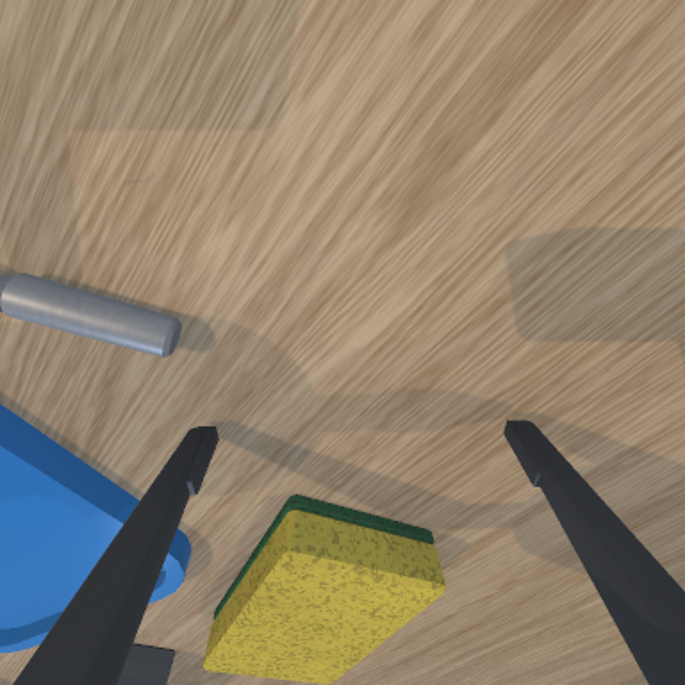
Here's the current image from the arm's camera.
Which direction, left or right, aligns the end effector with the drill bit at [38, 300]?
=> Left
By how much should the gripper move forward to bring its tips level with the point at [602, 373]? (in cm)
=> Approximately 0.8 cm
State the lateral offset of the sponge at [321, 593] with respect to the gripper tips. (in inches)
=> Left 0.6 in
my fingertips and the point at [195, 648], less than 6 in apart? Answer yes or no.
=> No
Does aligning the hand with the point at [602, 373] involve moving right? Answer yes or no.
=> Yes
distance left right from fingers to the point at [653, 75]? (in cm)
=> Right 6.5 cm
